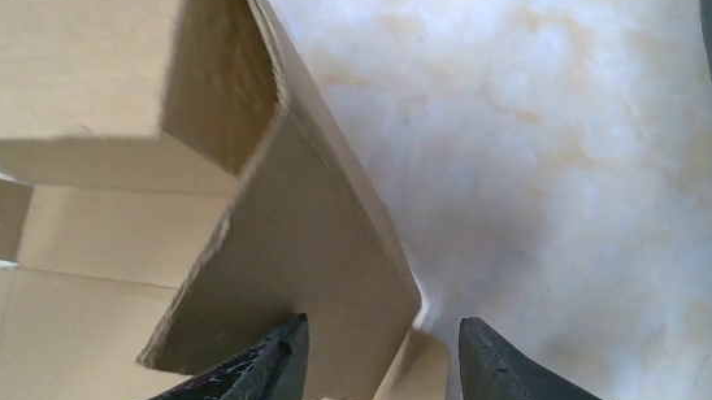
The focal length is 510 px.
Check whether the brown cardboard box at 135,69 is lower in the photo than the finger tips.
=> No.
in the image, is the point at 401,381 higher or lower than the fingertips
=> In the image, the point at 401,381 appears lower than the fingertips.
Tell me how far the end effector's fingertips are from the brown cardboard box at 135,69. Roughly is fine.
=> The brown cardboard box at 135,69 is 9 cm away.
